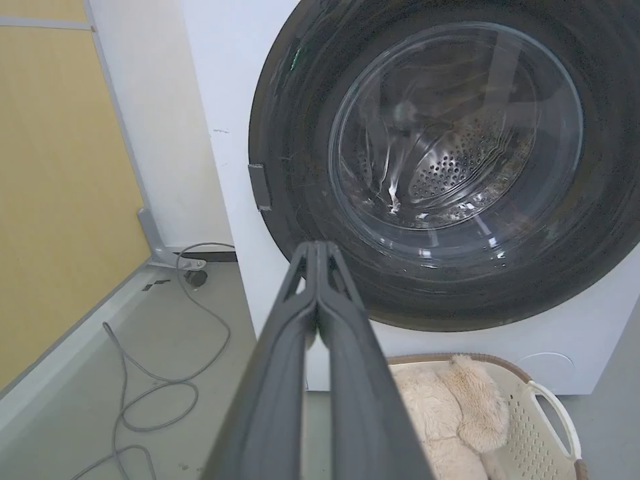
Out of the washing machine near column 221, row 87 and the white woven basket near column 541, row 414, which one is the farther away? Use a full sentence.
Measured from the camera, the farther of the washing machine near column 221, row 87 and the white woven basket near column 541, row 414 is the white woven basket.

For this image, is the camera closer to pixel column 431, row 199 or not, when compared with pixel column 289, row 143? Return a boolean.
False

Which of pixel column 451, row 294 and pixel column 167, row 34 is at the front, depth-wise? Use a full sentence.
Out of pixel column 451, row 294 and pixel column 167, row 34, closest to the camera is pixel column 451, row 294.

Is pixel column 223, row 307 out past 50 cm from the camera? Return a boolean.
True

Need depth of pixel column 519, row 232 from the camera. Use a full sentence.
The range from the camera to pixel column 519, row 232 is 44.0 cm.

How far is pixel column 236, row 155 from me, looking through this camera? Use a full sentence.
Relative to the camera, pixel column 236, row 155 sits at a depth of 42.9 cm.

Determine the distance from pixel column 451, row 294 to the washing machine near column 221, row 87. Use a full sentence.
Measured point to point, pixel column 451, row 294 and the washing machine near column 221, row 87 are 41.0 cm apart.

